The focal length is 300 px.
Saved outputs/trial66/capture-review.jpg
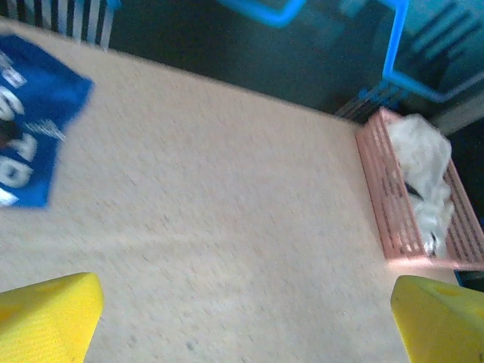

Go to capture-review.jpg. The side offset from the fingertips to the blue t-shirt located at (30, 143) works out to 23 centimeters to the left.
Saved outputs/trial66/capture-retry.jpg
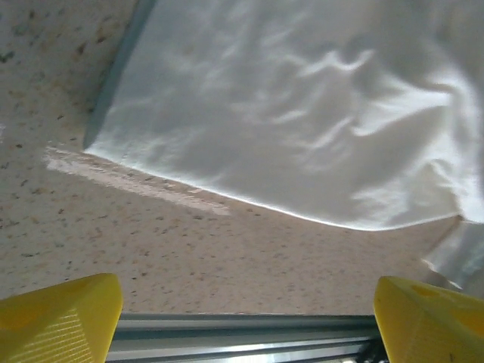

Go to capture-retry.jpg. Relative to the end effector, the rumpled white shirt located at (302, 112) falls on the right.
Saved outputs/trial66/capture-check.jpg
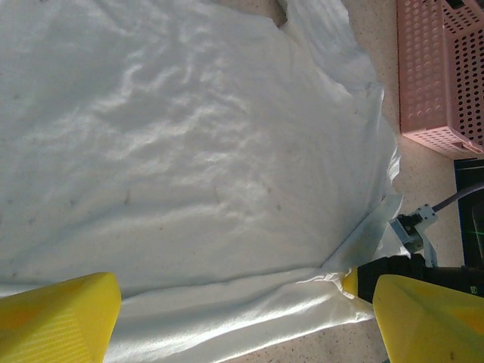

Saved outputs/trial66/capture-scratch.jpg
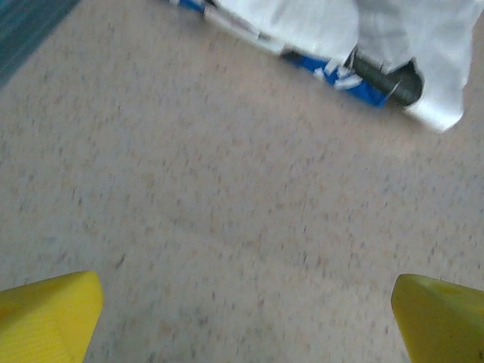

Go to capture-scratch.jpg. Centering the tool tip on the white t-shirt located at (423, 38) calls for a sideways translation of 14 centimeters to the right.
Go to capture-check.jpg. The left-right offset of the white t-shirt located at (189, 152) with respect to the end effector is 6 centimeters to the left.
